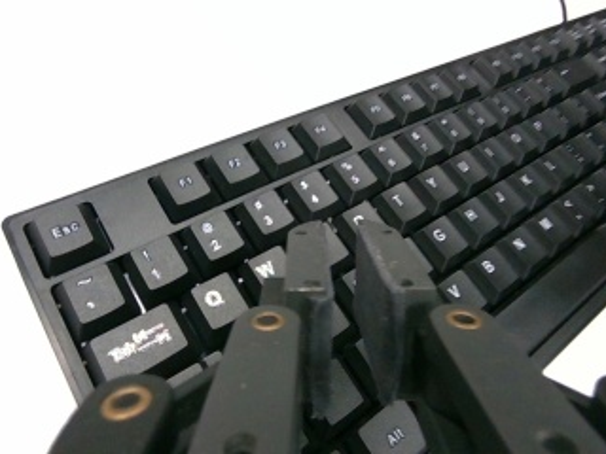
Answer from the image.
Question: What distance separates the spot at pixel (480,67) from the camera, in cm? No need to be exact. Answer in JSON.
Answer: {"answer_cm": 21}

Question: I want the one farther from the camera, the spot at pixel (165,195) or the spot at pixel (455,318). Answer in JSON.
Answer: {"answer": "spot at pixel (165,195)"}

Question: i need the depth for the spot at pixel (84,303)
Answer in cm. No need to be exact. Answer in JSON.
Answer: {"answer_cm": 11}

